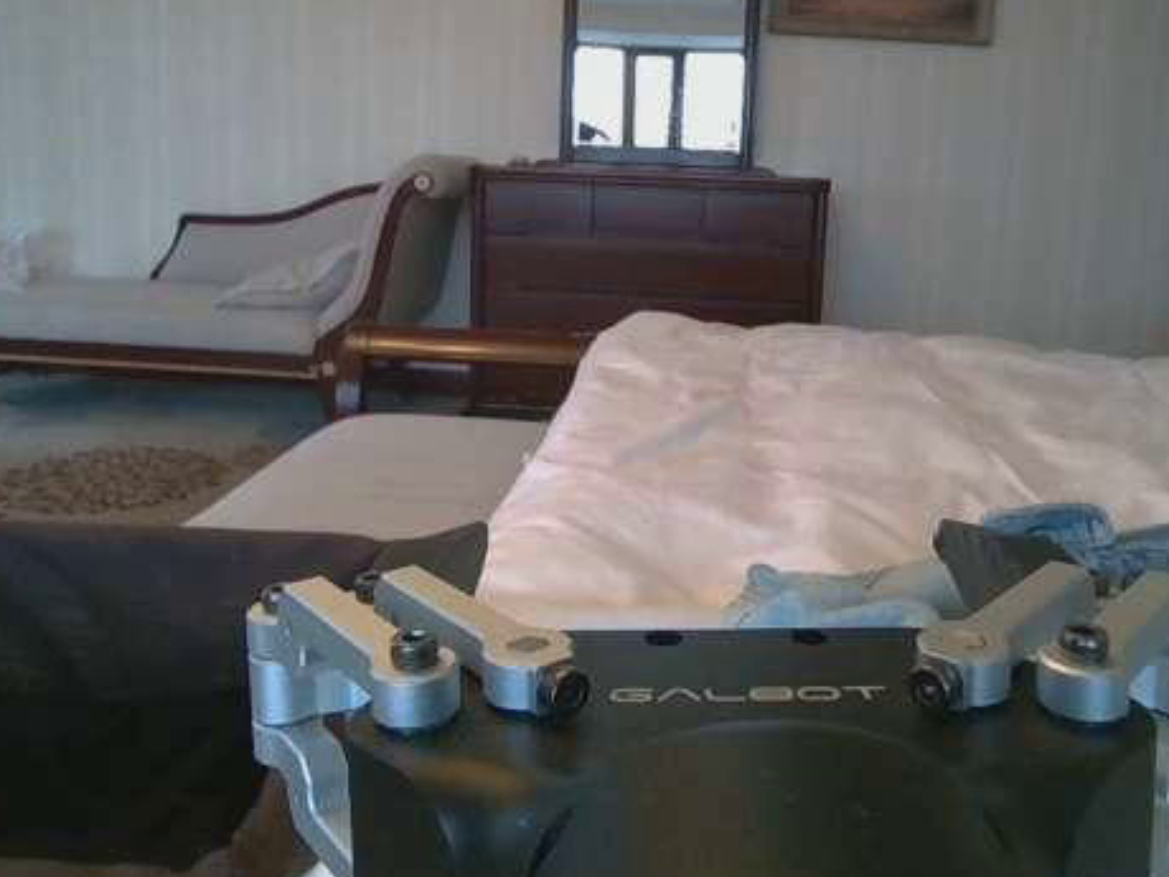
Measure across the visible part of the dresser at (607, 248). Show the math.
Actual size ≈ 113.2 cm
Edge pixels: (473, 244), (821, 256)
Apparent size = √((821 − 473)² + (256 − 244)²) = 348 px
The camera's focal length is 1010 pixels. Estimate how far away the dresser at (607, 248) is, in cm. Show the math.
Distance = focal length × actual size ÷ apparent size = 1010 × 113.2 ÷ 348 = 328.5 cm
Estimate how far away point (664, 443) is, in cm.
99.5
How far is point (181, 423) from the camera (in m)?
3.225
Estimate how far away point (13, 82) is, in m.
3.721
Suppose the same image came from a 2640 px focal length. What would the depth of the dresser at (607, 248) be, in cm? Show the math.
Distance = focal length × actual size ÷ apparent size = 2640 × 113.2 ÷ 348 = 858.8 cm
